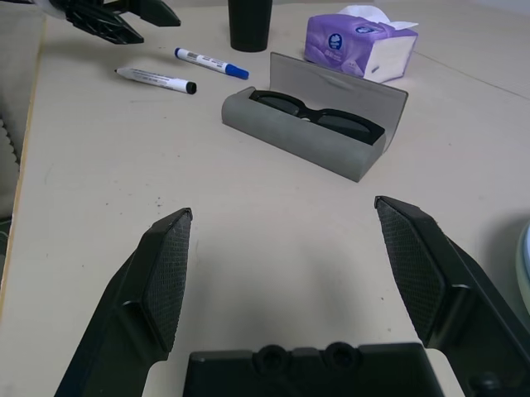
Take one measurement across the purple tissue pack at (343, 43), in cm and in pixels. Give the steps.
Physical size ≈ 14.5 cm
Opposite edges: (307, 34), (408, 59)
Apparent size = √((408 − 307)² + (59 − 34)²) = 104 px
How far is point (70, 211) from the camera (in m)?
0.225
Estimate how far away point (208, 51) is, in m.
0.503
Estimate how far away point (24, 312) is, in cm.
16.7
